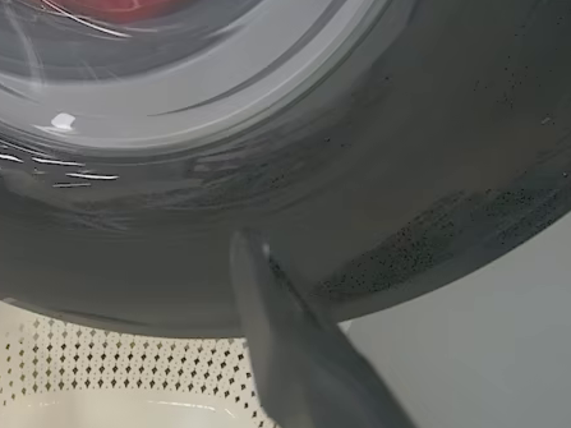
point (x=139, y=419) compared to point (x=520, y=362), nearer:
point (x=139, y=419)
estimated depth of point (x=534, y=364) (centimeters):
81.7
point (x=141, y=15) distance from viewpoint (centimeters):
43.1
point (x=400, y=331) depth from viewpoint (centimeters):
79.0
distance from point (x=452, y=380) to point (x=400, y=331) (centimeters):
7.3
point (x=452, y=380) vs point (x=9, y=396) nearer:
point (x=9, y=396)
